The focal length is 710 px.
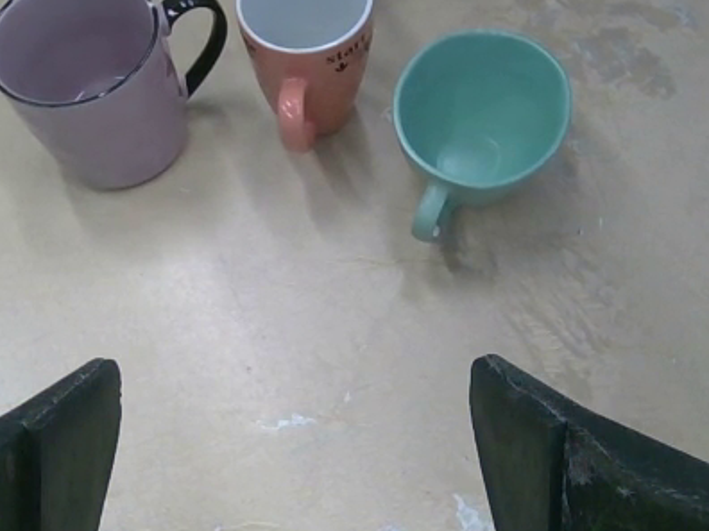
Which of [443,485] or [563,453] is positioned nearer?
[563,453]

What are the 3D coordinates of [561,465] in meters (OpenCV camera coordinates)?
(0.029, 0.028, 0.100)

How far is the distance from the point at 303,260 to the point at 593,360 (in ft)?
0.52

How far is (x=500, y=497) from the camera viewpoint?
0.13m

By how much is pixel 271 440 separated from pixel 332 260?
0.10 m

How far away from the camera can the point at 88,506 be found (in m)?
0.12

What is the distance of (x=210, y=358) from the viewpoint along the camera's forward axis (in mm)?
364

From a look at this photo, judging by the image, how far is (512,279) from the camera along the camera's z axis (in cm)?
38.2

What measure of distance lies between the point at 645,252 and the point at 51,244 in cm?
33.0

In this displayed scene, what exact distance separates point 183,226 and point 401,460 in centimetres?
17.7

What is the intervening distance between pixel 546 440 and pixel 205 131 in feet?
1.17

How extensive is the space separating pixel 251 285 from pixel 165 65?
12.3cm

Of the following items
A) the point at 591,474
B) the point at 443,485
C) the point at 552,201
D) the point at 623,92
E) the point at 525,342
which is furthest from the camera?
the point at 623,92

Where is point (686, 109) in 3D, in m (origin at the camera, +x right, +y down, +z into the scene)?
(0.193, -0.090, 0.427)

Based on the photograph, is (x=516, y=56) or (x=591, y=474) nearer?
(x=591, y=474)

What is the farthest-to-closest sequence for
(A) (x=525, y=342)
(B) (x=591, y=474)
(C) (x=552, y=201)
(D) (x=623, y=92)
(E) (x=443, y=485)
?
(D) (x=623, y=92) > (C) (x=552, y=201) > (A) (x=525, y=342) > (E) (x=443, y=485) > (B) (x=591, y=474)

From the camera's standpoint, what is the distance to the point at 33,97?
367 mm

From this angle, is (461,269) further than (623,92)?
No

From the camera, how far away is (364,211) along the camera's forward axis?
0.40m

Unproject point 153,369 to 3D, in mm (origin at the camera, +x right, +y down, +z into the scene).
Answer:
(-106, 55, 361)

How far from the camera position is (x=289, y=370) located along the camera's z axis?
36.1 cm

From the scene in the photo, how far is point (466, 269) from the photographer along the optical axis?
1.262 ft

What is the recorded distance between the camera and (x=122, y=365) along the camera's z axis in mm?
362
